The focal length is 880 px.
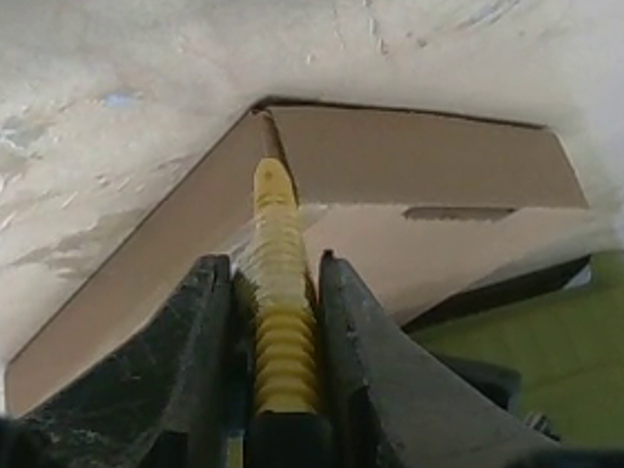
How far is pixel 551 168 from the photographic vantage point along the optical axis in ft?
0.980

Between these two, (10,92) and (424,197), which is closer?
(10,92)

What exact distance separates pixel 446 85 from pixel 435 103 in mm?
10

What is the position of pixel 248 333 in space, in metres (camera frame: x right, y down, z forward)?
(-0.009, 0.013, 0.119)

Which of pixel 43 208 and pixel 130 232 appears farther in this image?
pixel 130 232

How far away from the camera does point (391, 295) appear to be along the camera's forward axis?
12.80 inches

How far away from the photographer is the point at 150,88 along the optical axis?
0.210m

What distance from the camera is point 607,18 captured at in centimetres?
25.3

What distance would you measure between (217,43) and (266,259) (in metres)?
0.086

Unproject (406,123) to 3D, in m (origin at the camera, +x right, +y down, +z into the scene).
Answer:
(0.028, -0.033, 0.262)

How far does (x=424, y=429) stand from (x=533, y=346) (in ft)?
1.320

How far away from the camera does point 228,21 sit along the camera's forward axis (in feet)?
0.641

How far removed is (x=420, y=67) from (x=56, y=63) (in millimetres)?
102

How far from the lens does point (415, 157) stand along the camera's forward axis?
25.7 cm

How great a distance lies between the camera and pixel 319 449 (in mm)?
93

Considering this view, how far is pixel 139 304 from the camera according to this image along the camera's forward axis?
0.277 meters

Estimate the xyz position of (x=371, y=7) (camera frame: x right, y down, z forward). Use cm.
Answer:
(1.4, -5.5, 20.9)

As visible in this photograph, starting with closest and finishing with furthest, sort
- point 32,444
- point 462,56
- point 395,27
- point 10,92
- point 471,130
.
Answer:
point 32,444
point 10,92
point 395,27
point 462,56
point 471,130

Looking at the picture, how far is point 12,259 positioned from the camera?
0.895ft

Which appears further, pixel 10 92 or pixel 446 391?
pixel 10 92

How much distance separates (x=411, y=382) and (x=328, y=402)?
0.014 m

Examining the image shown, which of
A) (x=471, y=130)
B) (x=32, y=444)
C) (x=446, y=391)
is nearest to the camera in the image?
(x=32, y=444)

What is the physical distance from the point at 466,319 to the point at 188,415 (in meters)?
0.404
